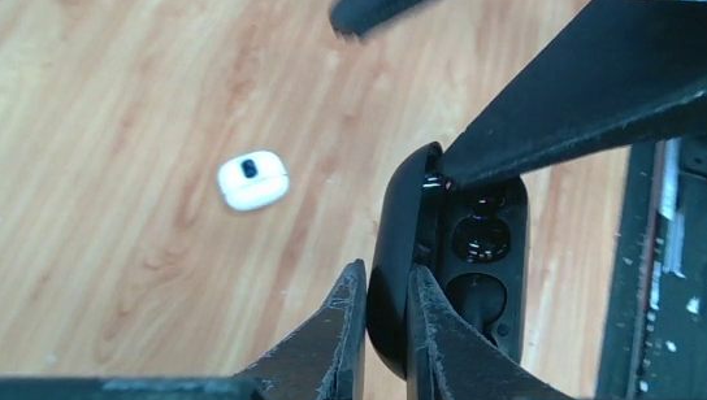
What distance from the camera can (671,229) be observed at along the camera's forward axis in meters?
0.487

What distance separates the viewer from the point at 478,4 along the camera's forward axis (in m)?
0.572

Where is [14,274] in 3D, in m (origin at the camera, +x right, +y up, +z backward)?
(-0.264, -0.059, -0.456)

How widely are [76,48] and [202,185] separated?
0.603ft

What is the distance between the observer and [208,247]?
1.536 ft

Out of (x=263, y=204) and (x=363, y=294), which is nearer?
(x=363, y=294)

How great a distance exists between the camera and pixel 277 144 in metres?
0.505

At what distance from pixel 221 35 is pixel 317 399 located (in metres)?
0.525

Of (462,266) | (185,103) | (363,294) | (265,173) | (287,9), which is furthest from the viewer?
(287,9)

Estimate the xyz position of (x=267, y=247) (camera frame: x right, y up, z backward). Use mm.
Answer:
(-70, -39, -470)

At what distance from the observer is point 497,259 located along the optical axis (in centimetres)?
14.3

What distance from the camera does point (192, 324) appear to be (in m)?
0.445

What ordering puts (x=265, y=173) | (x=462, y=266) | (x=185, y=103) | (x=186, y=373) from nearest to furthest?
(x=462, y=266), (x=186, y=373), (x=265, y=173), (x=185, y=103)

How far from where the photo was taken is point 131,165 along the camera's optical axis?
49.3cm

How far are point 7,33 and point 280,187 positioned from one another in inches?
11.83

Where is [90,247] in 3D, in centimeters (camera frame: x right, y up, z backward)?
(-21.1, -3.8, -46.5)

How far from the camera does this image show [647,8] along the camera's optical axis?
142mm

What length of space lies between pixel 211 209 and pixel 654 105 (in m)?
0.404

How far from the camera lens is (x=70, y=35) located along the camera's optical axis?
0.539 meters

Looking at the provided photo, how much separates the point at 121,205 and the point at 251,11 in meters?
0.224

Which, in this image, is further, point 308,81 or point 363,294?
point 308,81

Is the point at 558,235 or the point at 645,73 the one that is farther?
the point at 558,235

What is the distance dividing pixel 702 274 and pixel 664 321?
0.059m
